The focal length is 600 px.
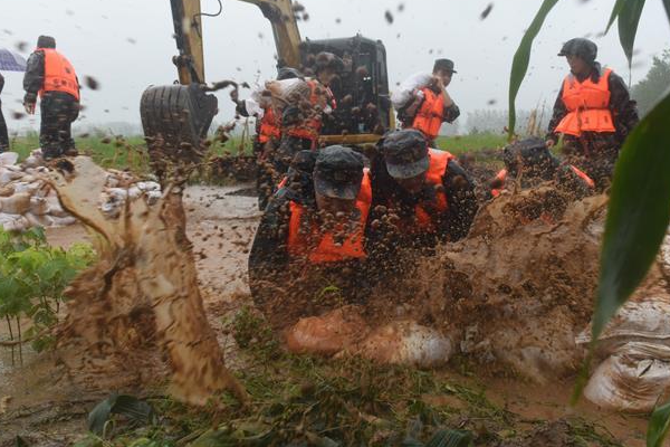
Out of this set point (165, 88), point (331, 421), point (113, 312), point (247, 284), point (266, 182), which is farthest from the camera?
point (165, 88)

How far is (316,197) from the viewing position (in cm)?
331

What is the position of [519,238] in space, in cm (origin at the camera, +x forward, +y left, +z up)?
(293, -92, -7)

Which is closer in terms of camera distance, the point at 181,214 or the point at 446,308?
the point at 181,214

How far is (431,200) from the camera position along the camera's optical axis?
3484mm

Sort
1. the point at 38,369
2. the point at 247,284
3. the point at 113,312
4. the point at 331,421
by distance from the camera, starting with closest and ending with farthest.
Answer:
the point at 331,421 < the point at 113,312 < the point at 38,369 < the point at 247,284

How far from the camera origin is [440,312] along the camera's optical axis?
3.01 metres

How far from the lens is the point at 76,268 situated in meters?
3.12

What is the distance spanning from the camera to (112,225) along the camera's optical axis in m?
2.35

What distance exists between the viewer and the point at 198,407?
2.11 meters

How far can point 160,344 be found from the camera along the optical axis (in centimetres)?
214

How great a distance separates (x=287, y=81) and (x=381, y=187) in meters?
2.53

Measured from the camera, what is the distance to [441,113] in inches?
269

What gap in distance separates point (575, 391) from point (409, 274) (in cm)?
243

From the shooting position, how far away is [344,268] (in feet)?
10.7

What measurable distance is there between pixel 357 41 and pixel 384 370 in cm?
607

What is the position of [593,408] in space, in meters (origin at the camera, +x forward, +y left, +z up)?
(2.53, -1.11, -0.80)

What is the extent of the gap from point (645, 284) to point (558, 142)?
2.72 m

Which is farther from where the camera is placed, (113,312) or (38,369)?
(38,369)

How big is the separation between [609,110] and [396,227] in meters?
2.45

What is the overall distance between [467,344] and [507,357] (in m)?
0.21

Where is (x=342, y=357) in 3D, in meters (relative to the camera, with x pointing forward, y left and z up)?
(2.86, -0.04, -0.64)

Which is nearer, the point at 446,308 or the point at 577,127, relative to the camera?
the point at 446,308
